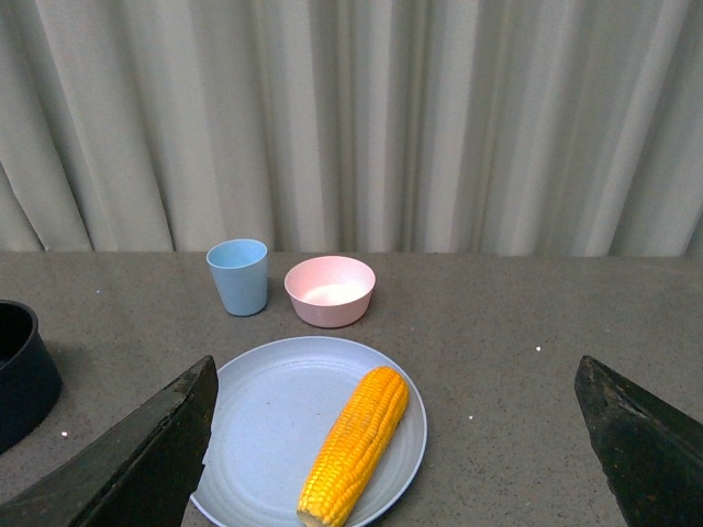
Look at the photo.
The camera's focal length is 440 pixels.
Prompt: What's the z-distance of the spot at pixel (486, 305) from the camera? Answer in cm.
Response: I'd estimate 60.0 centimetres.

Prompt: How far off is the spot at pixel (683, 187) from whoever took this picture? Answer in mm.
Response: Roughly 658 millimetres from the viewpoint.

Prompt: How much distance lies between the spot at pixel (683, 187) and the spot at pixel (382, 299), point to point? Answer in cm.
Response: About 49.1 centimetres, straight-line.

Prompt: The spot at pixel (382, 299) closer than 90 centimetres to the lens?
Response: yes

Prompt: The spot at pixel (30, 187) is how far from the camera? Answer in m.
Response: The depth is 0.676 metres.

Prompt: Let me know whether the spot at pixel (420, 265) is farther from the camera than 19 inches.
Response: yes

